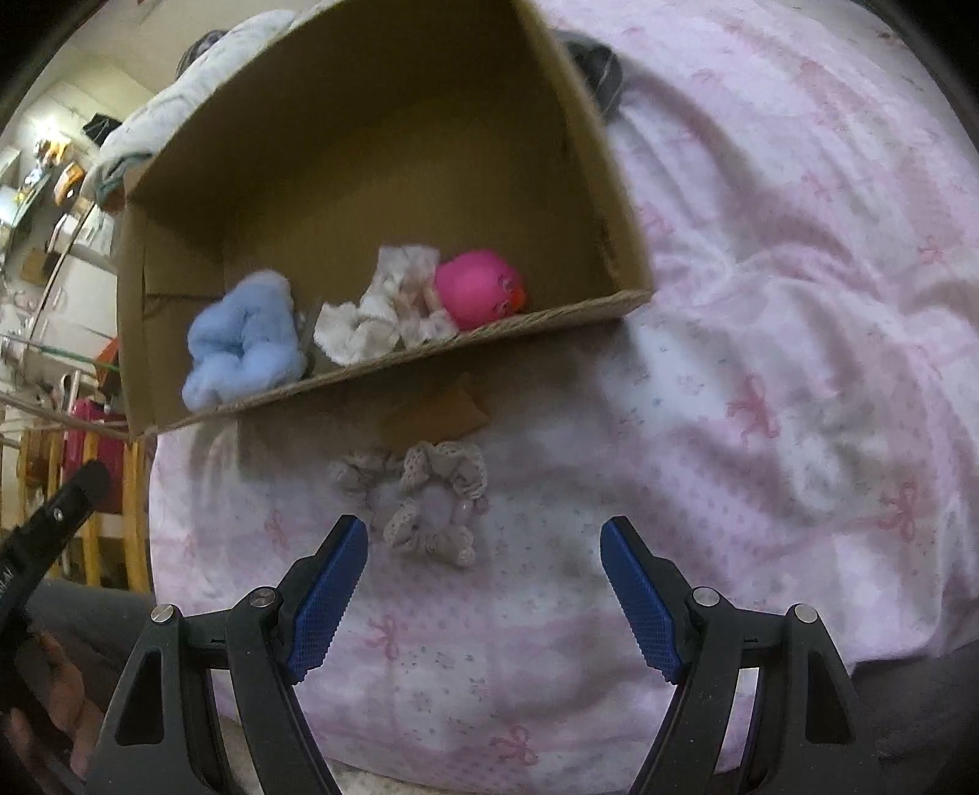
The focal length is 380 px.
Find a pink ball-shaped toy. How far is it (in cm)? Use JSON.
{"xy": [477, 288], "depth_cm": 14.9}
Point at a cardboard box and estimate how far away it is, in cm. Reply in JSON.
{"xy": [446, 125], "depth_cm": 17.2}
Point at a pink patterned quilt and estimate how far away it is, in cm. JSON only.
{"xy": [780, 423], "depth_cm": 11.2}
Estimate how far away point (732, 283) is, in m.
0.149
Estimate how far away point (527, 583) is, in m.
0.146
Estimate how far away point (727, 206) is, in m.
0.155
